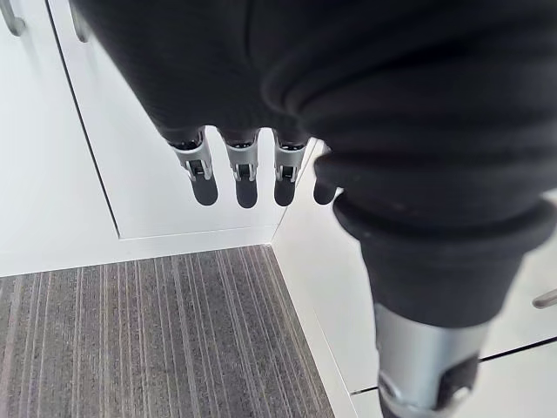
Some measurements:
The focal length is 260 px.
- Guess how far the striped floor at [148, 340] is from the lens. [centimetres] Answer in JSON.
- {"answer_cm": 57.8}
